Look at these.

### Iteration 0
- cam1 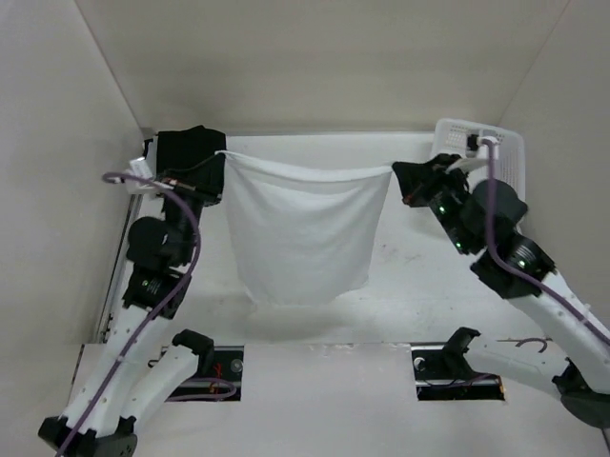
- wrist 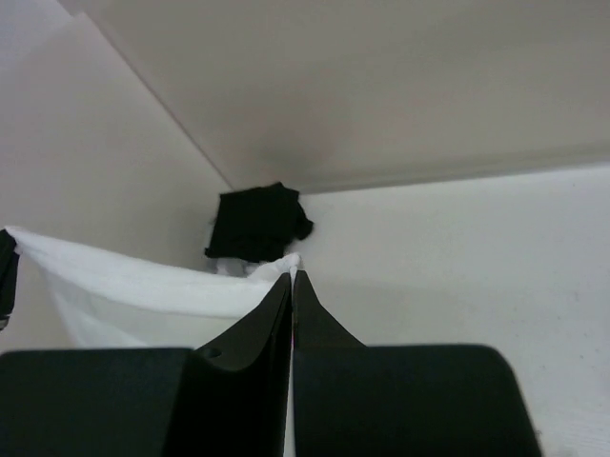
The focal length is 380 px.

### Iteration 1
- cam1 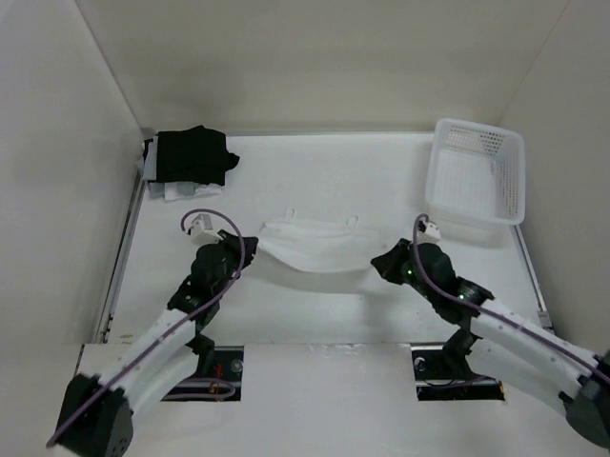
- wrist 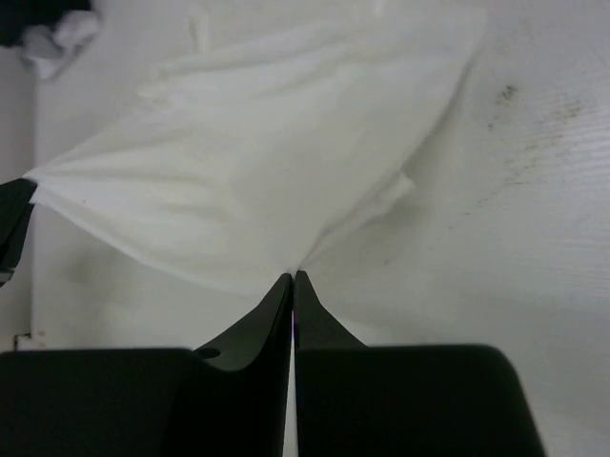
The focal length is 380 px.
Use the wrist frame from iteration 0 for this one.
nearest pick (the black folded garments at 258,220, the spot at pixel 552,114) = spot at pixel 552,114
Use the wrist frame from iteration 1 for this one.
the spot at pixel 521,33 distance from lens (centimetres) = 20
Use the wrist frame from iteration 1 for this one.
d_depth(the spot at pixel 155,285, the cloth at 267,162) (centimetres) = 10
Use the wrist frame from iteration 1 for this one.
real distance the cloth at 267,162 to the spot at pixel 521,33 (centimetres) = 19
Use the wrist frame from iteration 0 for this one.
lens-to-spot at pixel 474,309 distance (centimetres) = 55
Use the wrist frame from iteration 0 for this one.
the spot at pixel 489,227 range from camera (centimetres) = 63
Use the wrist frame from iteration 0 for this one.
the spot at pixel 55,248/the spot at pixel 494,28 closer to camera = spot at pixel 55,248
